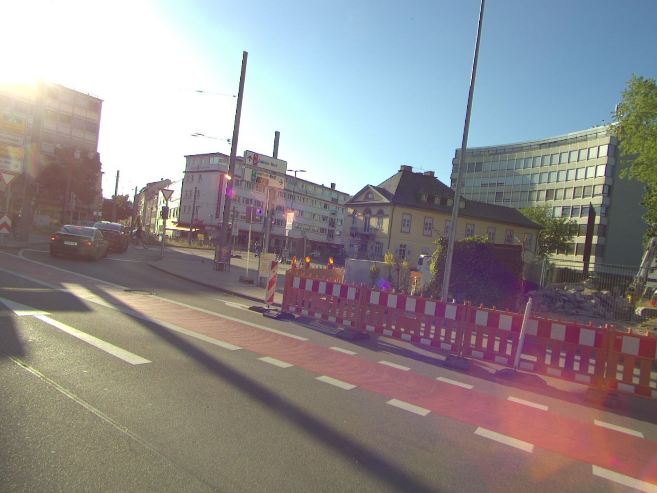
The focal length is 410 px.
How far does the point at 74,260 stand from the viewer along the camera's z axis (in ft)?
55.5

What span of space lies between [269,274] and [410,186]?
174 feet

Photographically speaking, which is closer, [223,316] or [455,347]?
[455,347]

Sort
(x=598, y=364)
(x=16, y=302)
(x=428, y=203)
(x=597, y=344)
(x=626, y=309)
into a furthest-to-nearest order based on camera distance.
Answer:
(x=428, y=203) → (x=626, y=309) → (x=598, y=364) → (x=16, y=302) → (x=597, y=344)

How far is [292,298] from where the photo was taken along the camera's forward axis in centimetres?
1127

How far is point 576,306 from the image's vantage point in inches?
648

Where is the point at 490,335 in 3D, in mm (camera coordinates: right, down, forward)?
(4171, 2205, 10504)

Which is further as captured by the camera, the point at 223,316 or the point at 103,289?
the point at 103,289

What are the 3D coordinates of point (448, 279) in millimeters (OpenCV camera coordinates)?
(3231, 850, 11008)

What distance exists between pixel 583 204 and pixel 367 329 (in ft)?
252

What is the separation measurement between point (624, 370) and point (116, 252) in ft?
87.0

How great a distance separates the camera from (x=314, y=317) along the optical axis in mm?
9355

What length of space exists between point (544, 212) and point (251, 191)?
51.4m

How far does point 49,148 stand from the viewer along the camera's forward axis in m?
57.1

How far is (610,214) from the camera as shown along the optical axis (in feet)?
225

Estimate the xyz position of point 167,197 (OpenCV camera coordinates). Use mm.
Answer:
(-9843, -2847, 24602)

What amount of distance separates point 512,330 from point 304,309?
576cm

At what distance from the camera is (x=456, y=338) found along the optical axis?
9.50 meters

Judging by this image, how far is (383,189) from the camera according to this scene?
6073cm

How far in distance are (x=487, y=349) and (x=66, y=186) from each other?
61555mm

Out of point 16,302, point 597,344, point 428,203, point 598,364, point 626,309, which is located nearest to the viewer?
point 597,344

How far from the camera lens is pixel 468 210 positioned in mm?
60851

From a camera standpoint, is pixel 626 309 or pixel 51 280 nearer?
pixel 51 280
